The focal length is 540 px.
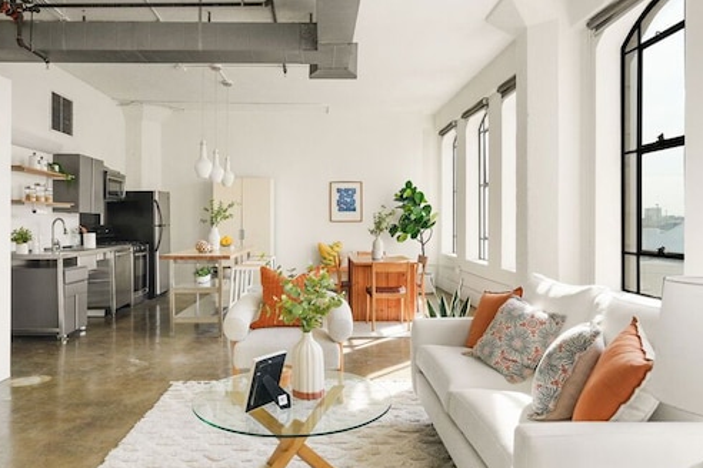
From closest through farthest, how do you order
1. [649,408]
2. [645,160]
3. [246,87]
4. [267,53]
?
[649,408]
[645,160]
[267,53]
[246,87]

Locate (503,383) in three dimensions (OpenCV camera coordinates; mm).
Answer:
(780, 769, 2850)

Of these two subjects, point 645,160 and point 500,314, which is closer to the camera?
point 500,314

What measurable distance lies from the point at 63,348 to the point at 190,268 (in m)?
4.35

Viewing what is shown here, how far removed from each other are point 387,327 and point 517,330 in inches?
132

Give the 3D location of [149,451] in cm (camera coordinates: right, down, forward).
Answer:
(-112, 120, 294)

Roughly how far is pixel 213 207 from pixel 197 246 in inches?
114

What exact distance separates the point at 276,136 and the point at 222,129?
97 cm

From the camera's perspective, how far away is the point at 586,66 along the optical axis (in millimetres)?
4573

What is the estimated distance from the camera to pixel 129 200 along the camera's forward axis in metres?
8.51

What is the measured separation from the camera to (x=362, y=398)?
97.3 inches

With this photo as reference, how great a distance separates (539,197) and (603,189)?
479mm

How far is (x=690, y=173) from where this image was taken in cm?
322

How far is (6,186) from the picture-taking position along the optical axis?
4.26 metres

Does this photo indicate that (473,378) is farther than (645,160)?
No

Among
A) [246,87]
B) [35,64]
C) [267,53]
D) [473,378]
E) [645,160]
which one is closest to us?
[473,378]

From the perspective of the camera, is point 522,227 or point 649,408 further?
point 522,227

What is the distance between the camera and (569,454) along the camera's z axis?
1.65 m

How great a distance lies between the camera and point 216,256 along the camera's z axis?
583 cm

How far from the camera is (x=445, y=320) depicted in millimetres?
3648

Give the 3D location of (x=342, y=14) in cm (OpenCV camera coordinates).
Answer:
(-8, -173, 429)

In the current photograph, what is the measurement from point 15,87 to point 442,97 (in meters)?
5.85

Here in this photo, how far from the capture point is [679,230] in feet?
12.4
